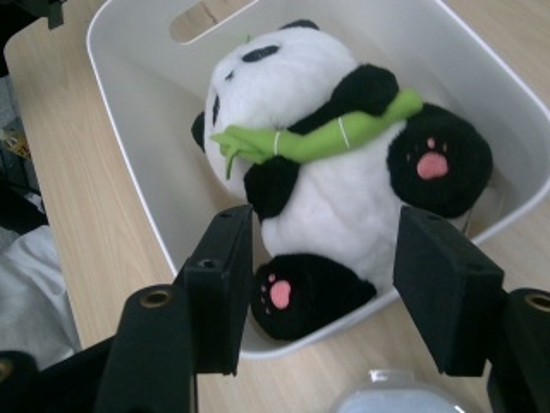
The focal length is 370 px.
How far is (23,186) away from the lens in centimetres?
128.0

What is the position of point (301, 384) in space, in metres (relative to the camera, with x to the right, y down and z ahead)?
(0.020, 0.136, 0.284)

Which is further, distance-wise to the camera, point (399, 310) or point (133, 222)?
point (133, 222)

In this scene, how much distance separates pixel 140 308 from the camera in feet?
0.209

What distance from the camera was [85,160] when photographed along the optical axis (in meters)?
0.416

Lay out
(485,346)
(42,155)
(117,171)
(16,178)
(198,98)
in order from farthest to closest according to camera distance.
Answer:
(16,178) → (42,155) → (117,171) → (198,98) → (485,346)

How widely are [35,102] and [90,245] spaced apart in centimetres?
22.2

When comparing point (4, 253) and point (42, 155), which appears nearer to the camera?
point (42, 155)

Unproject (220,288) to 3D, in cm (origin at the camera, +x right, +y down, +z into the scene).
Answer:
(-1.0, 1.5, 7.1)

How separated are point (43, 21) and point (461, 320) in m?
0.636

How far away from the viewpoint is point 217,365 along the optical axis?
7.6cm

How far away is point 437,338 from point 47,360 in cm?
44.9

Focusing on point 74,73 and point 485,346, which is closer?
point 485,346

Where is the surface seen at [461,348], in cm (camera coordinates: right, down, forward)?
(3.8, 2.9, 7.3)

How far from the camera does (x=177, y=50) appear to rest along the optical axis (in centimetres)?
31.4

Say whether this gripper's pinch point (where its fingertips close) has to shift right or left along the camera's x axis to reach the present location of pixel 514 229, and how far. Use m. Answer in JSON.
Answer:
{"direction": "right", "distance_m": 0.170}

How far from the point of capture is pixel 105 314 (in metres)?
0.348

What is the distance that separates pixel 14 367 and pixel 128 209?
1.126 feet

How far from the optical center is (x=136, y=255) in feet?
1.181

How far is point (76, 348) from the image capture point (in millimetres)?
424

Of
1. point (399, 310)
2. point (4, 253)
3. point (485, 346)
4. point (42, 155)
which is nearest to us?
point (485, 346)

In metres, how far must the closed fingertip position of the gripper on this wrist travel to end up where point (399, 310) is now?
0.202

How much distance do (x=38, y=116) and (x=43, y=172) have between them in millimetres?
84

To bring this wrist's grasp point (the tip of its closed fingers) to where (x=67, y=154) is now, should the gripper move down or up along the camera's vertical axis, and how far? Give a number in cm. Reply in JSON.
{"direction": "up", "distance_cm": 6.5}

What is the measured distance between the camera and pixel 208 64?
331mm

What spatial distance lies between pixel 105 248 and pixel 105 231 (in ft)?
0.059

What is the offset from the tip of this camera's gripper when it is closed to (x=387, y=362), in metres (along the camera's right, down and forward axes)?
(0.070, 0.108, 0.160)
